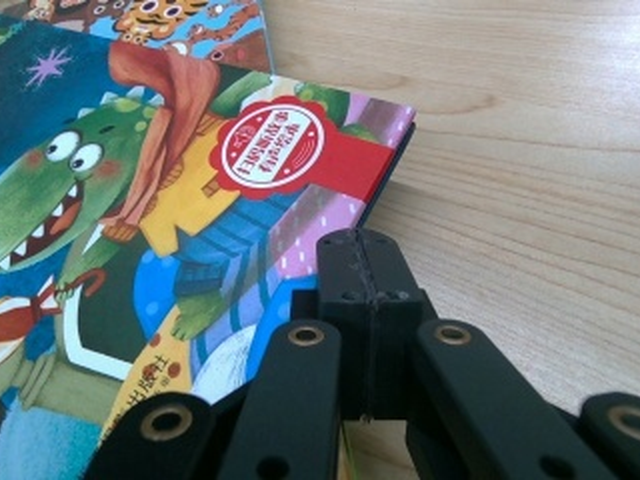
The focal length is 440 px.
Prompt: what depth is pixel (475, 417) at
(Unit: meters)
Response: I'd say 0.053 m.

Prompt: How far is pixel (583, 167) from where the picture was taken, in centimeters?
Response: 13.4 cm, roughly.

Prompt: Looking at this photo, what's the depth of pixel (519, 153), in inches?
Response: It's roughly 5.6 in from the lens.

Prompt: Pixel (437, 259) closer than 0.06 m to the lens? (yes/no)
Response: no

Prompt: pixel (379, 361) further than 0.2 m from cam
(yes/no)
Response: no

